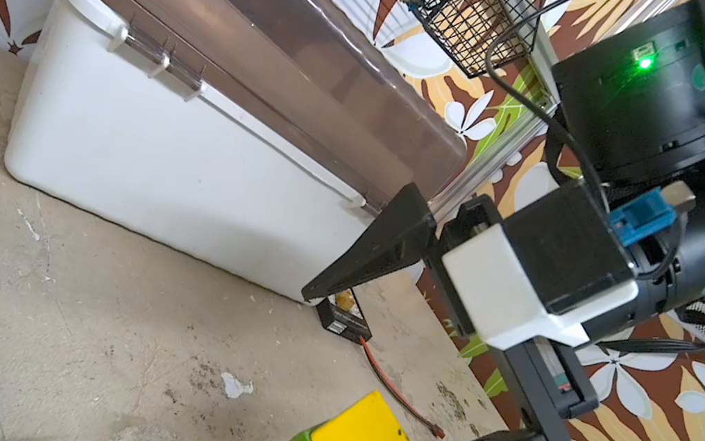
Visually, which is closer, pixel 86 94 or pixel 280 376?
pixel 86 94

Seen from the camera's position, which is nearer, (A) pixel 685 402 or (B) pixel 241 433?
(B) pixel 241 433

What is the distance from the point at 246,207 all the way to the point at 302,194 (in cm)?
4.7

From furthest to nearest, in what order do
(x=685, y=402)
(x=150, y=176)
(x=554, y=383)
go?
(x=685, y=402) > (x=150, y=176) > (x=554, y=383)

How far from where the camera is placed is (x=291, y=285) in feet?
1.505

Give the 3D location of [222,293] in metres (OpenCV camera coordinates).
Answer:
(-0.117, 0.061, 0.400)

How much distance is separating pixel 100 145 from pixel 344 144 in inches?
7.07

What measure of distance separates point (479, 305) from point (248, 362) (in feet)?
0.858

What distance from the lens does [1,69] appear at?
0.386 meters

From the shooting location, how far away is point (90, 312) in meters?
0.280

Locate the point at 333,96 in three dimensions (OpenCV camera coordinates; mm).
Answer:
(-16, -83, 356)

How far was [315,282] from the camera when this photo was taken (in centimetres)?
24.8

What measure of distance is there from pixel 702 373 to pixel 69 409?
0.776m

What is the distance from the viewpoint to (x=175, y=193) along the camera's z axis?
1.141 ft

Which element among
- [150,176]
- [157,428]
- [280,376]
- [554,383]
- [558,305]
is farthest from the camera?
[280,376]

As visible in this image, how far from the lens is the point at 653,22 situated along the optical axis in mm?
218

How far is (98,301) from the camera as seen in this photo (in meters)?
0.291

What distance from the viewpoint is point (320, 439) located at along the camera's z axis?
0.697ft

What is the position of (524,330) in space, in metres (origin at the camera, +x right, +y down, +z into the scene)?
(0.051, 0.032, 0.143)

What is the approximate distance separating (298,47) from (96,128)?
0.469 ft

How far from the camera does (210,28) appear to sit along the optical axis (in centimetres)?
29.9

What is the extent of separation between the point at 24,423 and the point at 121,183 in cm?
17.1

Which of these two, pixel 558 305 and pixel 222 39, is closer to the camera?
pixel 558 305
